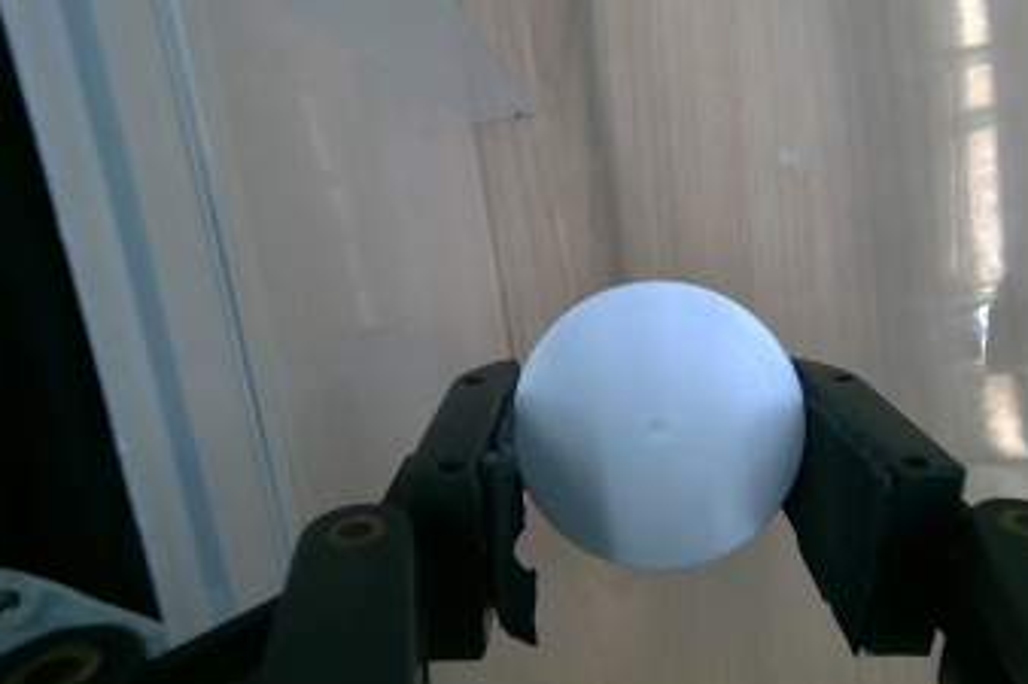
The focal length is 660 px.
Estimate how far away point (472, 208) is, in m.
0.150
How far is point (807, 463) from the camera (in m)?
0.090
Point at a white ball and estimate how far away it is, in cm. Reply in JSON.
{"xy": [658, 442], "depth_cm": 8.7}
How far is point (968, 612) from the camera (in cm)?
6.5
